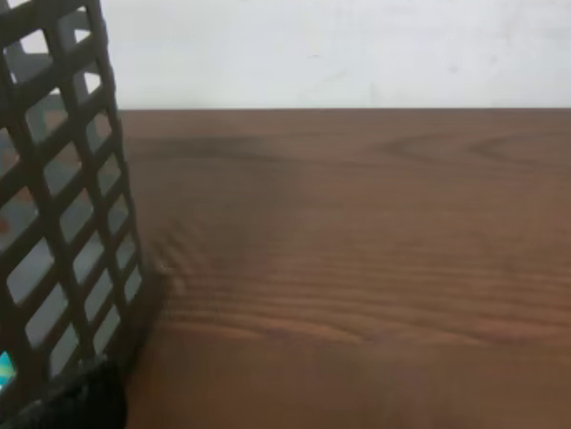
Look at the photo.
Work out how far the spot at pixel column 209, row 173 is from the camera's viewpoint. 513mm.
distance from camera to the spot at pixel column 166, row 34? 617mm.
What's the camera depth reading for the spot at pixel column 397, row 92? 592mm.
What distance separates the spot at pixel column 228, row 348 from the camera? 328mm.
Between the spot at pixel column 482, row 128 and the spot at pixel column 322, row 102, what's closest to the camera? The spot at pixel column 482, row 128.
Need depth of the spot at pixel column 568, row 383 from the camera. 268mm.
How far are the spot at pixel column 166, row 34 and the spot at pixel column 322, row 102 from each other? 186mm.
